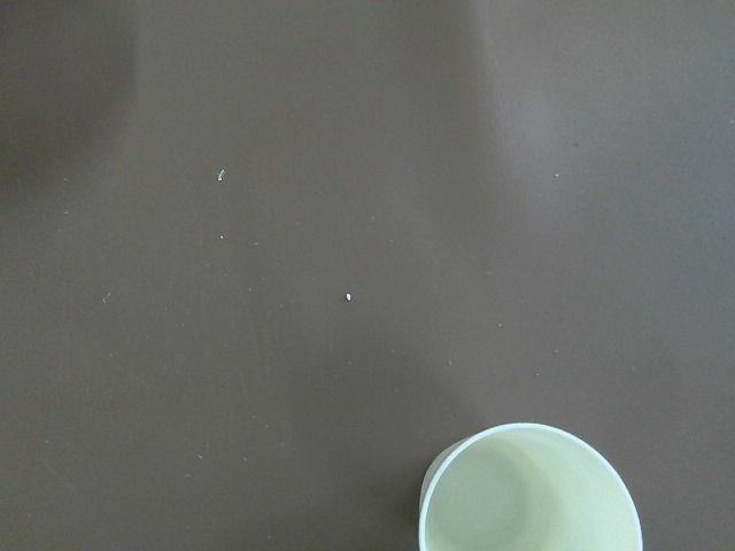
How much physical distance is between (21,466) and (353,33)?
29.8 cm

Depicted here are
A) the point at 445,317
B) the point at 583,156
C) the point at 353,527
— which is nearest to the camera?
the point at 353,527

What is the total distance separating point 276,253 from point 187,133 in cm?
8.9

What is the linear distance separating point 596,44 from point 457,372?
0.730ft

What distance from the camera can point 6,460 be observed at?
10.28 inches

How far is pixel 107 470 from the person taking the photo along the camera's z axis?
10.30 inches

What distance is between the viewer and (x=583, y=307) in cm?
28.9

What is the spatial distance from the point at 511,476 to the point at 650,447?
0.075 meters

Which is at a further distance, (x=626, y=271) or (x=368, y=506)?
(x=626, y=271)

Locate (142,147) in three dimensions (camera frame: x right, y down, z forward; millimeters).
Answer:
(-128, -75, 304)

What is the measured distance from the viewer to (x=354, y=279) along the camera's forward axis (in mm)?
289

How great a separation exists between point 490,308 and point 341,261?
0.084 metres

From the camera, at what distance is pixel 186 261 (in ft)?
0.947

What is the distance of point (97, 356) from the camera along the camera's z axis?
275 mm

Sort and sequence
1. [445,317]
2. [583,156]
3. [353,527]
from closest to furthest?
[353,527] < [445,317] < [583,156]

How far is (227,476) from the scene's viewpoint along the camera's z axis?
263 mm

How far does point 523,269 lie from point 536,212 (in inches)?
1.36

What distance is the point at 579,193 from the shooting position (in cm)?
30.5

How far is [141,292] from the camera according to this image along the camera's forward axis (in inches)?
11.18

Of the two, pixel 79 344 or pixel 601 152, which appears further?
pixel 601 152

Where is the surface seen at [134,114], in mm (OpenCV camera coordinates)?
(-135, -95, 309)

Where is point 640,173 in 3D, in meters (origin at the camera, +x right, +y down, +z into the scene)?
(0.158, -0.061, 0.309)
